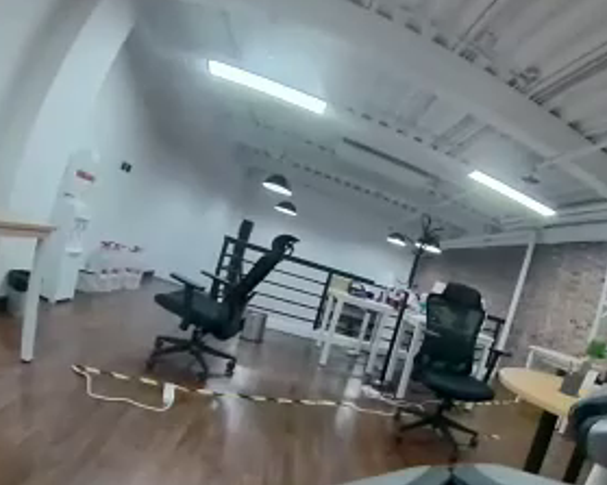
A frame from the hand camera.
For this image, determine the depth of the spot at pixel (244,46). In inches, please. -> Around 172.3 inches.
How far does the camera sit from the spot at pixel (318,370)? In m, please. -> Somewhere near 3.625 meters.
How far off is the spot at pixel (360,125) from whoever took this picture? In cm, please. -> Close to 510.2 centimeters.
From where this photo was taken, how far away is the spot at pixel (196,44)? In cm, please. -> Looks like 472.6 centimeters.
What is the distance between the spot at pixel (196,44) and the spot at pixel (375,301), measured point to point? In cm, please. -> The distance is about 433.9 centimeters.
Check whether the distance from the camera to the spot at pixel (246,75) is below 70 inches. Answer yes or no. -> no
